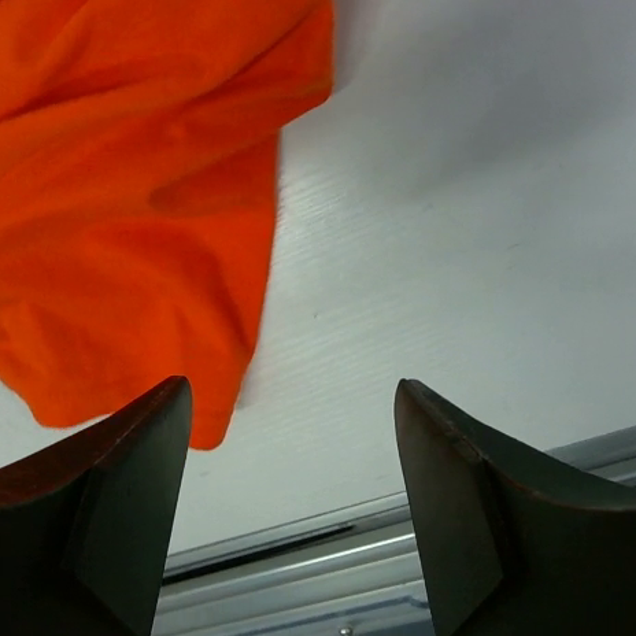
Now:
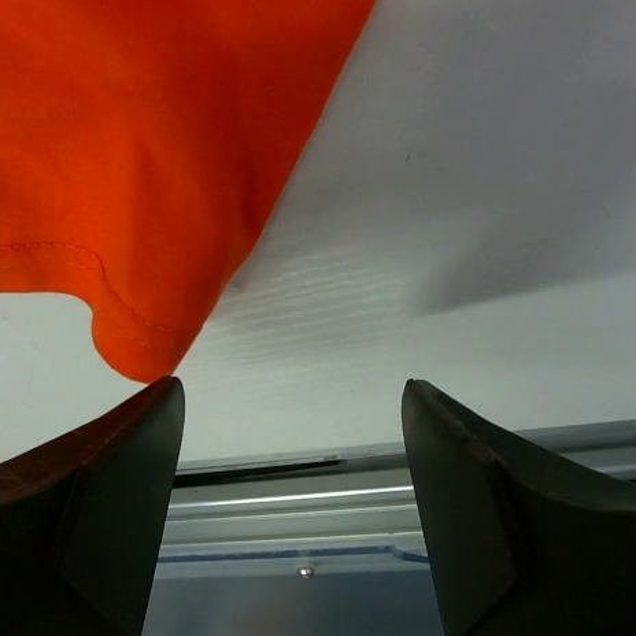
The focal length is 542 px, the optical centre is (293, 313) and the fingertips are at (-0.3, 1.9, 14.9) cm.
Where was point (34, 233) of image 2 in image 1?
[127, 372]
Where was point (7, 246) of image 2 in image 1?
[113, 382]
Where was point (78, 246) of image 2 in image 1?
[152, 376]
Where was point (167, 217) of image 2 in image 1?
[201, 351]
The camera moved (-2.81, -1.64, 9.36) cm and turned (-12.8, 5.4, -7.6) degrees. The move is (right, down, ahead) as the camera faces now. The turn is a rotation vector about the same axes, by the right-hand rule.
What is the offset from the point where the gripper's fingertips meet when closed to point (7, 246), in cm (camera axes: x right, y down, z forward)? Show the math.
Match in image 1: (113, 382)
Lens distortion: small
With the camera's turn undone = (113, 382) rotated by (12.8, -5.4, 7.6) degrees = (54, 232)
Parallax in x = 54 − 7 = 47 px
Pixels from centre = 54 − 293 = -239 px
Depth = (focal length × move right − pixels from centre × move ahead) ÷ parallax = (542 × (-2.81) − (-239) × 9.36) ÷ 47 = (-1523.02 − (-2237.04)) ÷ 47 = 714.02 ÷ 47 = 15.2 cm
Right of the camera = (x − centre x) × depth ÷ focal length = (7 − 293) × 15.2 ÷ 542 = -8.0 cm
Down from the camera = (y − centre y) × depth ÷ focal length = (246 − 313) × 15.2 ÷ 542 = -1.9 cm
From the fingertips = (right, down, depth) − fingertips = (-8.0, -1.9, 15.2) − (-0.3, 1.9, 14.9) = (-7.7, -3.8, 0.3) cm
Between the fingers? no
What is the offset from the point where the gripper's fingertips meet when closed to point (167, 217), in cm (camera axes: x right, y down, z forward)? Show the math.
Match in image 1: (201, 351)
Lens distortion: small, but the shift is too small to rely on once the turn is undone
Depth ≈ 13.7 cm
Right of the camera = (x − centre x) × depth ÷ focal length = (167 − 293) × 13.7 ÷ 542 = -3.2 cm
Down from the camera = (y − centre y) × depth ÷ focal length = (217 − 313) × 13.7 ÷ 542 = -2.4 cm
From the fingertips = (right, down, depth) − fingertips = (-3.2, -2.4, 13.7) − (-0.3, 1.9, 14.9) = (-2.9, -4.3, -1.2) cm
Between the fingers? no
